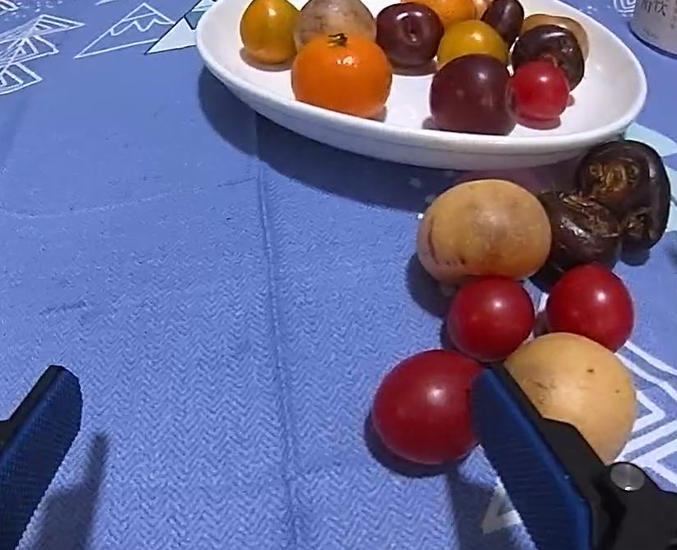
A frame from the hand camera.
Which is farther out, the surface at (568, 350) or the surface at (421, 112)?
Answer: surface at (421, 112)
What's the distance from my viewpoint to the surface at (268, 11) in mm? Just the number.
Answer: 242
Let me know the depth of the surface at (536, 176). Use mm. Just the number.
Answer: 218
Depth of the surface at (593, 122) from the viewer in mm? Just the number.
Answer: 233
